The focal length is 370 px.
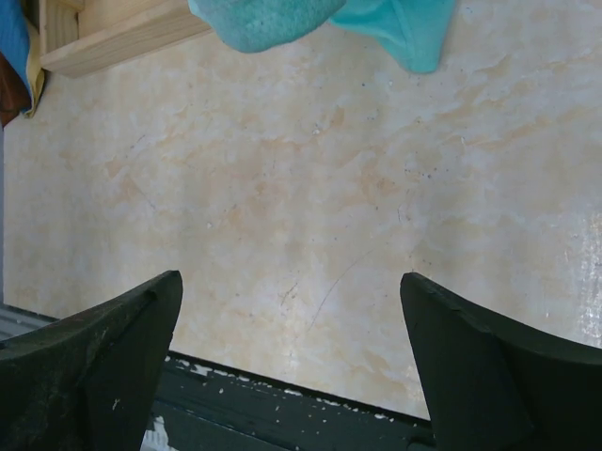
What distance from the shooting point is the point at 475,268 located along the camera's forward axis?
0.31 meters

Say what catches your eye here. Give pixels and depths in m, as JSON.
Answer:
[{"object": "table", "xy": [292, 282], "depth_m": 0.390}]

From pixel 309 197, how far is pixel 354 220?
5.3 centimetres

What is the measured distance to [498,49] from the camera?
0.30m

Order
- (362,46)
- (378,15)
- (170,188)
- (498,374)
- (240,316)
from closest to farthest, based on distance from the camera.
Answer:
1. (498,374)
2. (378,15)
3. (362,46)
4. (240,316)
5. (170,188)

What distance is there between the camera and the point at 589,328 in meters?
0.27

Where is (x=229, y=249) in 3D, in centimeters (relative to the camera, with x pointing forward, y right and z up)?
(42.9, -8.2, -2.4)

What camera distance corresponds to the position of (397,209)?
0.34m

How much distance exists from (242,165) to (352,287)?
18.4 cm

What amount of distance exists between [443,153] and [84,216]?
523mm

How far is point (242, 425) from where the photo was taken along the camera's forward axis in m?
0.42

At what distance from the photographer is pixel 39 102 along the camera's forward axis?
2.033 feet

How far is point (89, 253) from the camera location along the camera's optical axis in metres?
0.56

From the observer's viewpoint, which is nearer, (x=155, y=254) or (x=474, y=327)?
(x=474, y=327)

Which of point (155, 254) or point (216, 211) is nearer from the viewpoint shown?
point (216, 211)

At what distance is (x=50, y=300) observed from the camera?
612 mm

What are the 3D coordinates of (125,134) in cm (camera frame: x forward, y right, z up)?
(51.6, -24.7, 13.2)

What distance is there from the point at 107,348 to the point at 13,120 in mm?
773
